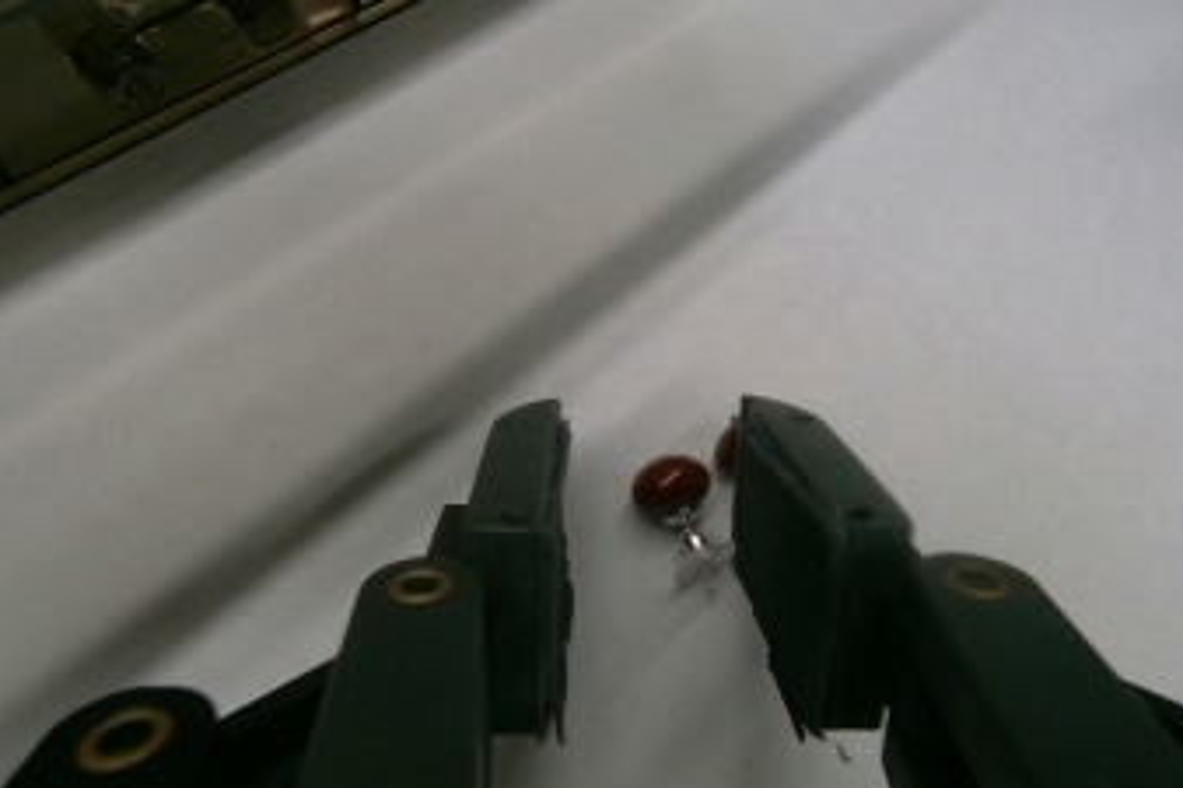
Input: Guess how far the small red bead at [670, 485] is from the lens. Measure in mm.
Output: About 113 millimetres.
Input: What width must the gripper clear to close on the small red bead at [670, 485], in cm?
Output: About 1.1 centimetres.
